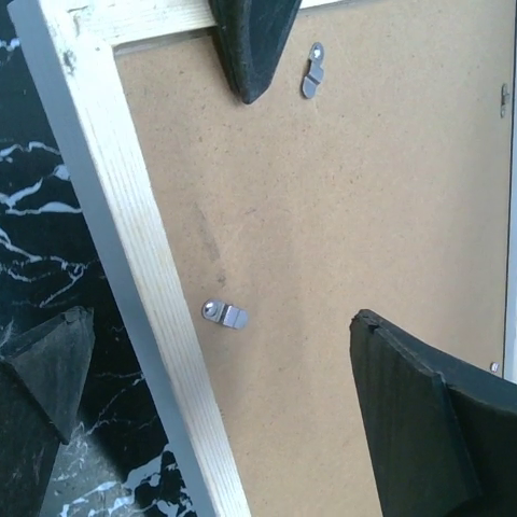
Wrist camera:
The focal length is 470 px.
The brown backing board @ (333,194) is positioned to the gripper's right.
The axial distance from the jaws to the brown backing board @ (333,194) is 75 mm.
